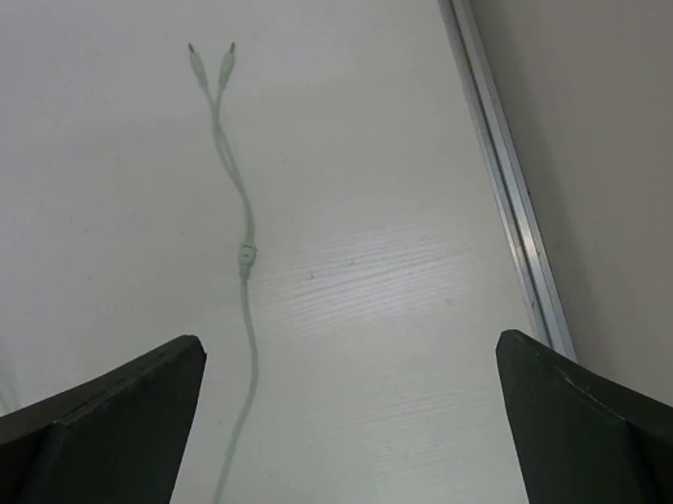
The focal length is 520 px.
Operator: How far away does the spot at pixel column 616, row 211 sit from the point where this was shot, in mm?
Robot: 391mm or so.
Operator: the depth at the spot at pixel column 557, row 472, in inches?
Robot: 3.9in from the camera.
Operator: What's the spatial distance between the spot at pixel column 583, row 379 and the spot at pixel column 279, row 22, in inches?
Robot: That's roughly 19.6in.
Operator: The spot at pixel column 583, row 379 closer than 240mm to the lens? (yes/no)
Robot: Yes
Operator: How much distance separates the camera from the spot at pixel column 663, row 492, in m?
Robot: Approximately 0.062m.
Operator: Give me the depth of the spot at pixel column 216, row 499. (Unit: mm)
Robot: 410mm or so.
